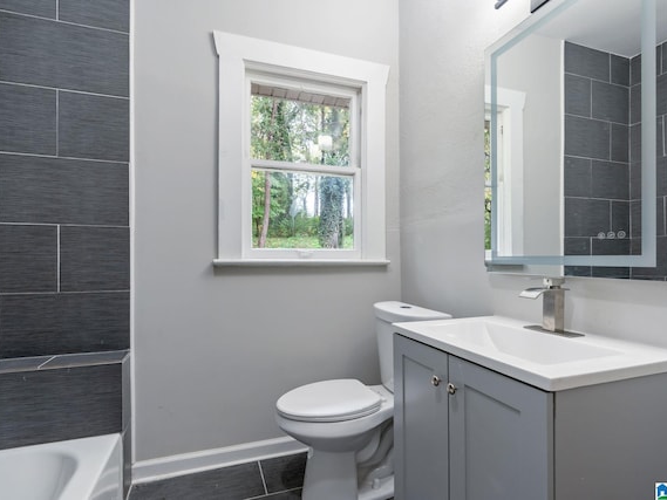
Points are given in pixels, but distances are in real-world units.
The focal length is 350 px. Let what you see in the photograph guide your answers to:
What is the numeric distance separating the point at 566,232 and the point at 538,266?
151 mm

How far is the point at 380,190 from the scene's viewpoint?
1.97 m

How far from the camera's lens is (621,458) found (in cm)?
74

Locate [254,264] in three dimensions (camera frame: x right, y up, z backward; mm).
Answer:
(-388, -69, -1694)

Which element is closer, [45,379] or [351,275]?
[45,379]

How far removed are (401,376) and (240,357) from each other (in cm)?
87

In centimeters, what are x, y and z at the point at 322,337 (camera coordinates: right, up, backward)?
(-6, -47, -186)

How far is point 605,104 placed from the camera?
1.02 meters

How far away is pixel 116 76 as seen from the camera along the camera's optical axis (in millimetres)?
1519

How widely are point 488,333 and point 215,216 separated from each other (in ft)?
4.23

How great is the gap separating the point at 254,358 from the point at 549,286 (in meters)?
1.32

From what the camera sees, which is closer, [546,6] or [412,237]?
[546,6]

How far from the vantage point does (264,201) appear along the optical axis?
182cm

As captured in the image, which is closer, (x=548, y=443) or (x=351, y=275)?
(x=548, y=443)

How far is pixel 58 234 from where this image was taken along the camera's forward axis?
57.1 inches

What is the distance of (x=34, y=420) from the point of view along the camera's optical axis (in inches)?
50.7

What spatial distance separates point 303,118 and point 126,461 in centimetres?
183

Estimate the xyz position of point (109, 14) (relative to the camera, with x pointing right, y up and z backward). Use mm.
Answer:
(-1001, 1052, -1521)

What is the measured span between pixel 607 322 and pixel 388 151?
4.43ft

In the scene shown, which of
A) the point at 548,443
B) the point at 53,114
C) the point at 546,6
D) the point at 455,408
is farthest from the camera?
the point at 53,114

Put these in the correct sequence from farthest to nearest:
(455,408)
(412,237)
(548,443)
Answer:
1. (412,237)
2. (455,408)
3. (548,443)

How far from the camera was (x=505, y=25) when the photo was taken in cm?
135

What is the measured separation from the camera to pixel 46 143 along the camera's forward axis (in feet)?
4.70
